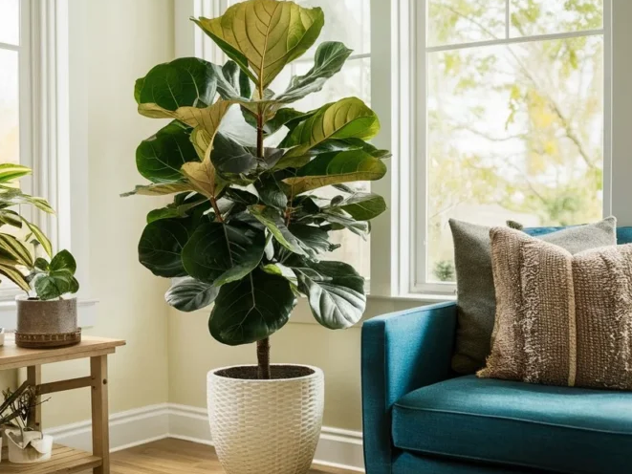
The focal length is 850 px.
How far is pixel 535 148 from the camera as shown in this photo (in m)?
3.19

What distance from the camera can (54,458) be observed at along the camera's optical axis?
9.34 feet

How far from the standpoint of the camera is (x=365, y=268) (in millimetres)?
3494

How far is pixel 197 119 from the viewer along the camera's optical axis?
268 centimetres

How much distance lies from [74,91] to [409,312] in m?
1.74

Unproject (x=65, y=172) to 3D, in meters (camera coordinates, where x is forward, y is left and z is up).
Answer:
(3.43, 1.03, 0.27)

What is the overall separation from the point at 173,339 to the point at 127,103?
1093mm

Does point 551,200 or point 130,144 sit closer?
point 551,200

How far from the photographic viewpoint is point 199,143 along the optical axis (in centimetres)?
276

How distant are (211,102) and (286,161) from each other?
14.7 inches

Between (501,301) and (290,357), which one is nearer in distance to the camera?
(501,301)

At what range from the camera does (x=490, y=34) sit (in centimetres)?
327

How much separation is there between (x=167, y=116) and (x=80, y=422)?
1441 mm

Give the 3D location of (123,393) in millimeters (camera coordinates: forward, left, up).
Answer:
(3650, 842, -685)

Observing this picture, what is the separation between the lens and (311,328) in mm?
3482

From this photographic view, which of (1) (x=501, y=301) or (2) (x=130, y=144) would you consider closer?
(1) (x=501, y=301)

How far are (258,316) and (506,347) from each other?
78cm

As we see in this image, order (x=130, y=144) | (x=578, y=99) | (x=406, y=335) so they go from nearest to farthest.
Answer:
(x=406, y=335) < (x=578, y=99) < (x=130, y=144)

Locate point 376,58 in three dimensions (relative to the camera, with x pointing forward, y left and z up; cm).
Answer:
(335, -23, 70)

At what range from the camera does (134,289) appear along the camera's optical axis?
3.71m

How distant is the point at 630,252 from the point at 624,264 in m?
0.05

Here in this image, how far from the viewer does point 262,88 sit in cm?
284

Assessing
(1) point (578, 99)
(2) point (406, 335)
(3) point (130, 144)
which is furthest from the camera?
(3) point (130, 144)
